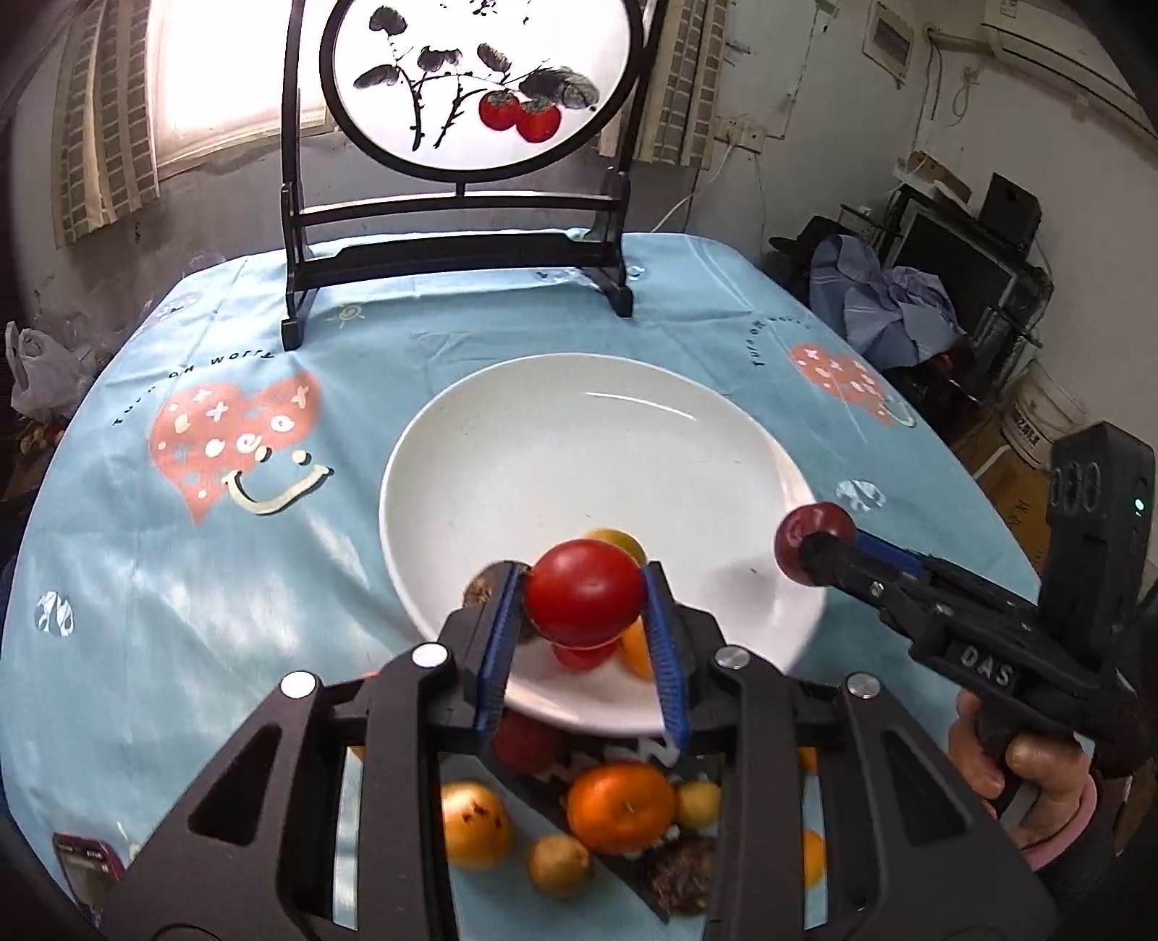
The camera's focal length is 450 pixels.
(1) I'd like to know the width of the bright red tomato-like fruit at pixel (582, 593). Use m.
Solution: Something like 0.03 meters.
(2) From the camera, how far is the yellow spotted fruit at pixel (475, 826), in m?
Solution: The yellow spotted fruit at pixel (475, 826) sits about 0.12 meters away.
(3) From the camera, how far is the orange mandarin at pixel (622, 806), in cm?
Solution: Somewhere near 13 centimeters.
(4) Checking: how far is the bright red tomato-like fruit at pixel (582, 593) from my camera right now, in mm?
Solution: The bright red tomato-like fruit at pixel (582, 593) sits about 106 millimeters away.
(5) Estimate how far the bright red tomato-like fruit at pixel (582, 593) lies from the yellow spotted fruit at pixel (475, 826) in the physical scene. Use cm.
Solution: About 11 centimeters.
